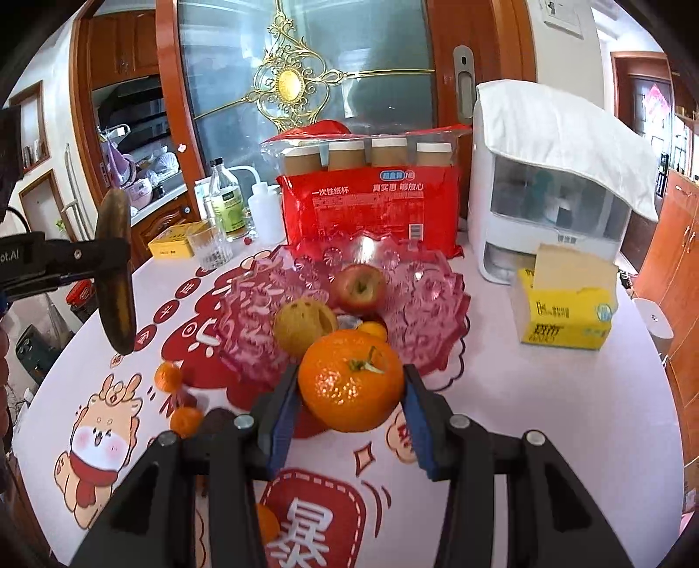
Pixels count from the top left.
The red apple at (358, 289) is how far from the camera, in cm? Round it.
It's roughly 31 cm from the lens.
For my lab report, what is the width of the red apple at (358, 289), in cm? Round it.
It measures about 7 cm.
